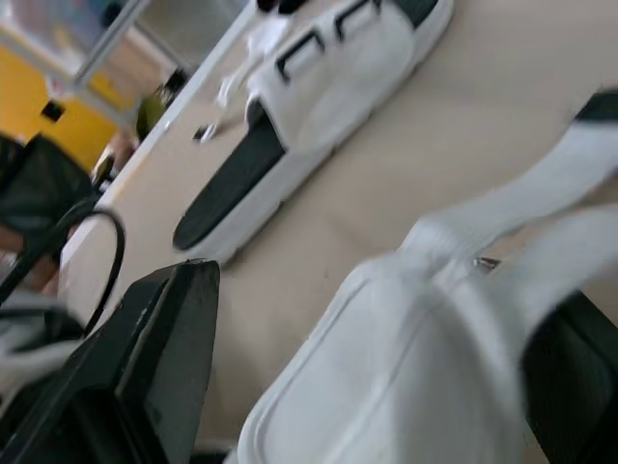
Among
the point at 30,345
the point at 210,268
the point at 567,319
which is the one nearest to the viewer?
the point at 567,319

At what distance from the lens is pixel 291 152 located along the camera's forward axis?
23.4 cm

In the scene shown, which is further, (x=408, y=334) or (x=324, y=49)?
(x=324, y=49)

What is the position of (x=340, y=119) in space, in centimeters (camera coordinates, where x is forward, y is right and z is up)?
(23.5, 1.9, 7.4)

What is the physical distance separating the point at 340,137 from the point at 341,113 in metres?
0.015

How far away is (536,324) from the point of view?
0.218 ft

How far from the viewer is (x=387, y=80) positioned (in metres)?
0.233

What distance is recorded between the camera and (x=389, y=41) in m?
0.224

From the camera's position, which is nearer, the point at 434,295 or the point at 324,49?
the point at 434,295

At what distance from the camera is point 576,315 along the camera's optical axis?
0.065 meters

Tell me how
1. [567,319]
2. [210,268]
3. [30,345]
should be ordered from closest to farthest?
[567,319], [210,268], [30,345]

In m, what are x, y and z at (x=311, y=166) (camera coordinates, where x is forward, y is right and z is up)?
(0.242, 0.001, 0.045)

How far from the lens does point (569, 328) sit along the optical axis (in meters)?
0.064

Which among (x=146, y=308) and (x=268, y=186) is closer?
(x=146, y=308)

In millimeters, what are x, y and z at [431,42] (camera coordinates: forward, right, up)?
(232, 76, 122)

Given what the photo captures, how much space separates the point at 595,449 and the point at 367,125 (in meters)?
0.209

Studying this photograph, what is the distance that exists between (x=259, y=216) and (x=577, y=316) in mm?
198

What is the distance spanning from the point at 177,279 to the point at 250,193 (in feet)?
0.542

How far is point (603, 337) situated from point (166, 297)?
0.077m

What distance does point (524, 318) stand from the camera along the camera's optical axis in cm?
6.6

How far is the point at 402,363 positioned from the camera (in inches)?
2.65

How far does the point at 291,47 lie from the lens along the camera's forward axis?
21.3 cm

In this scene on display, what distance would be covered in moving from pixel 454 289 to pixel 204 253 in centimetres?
20.1
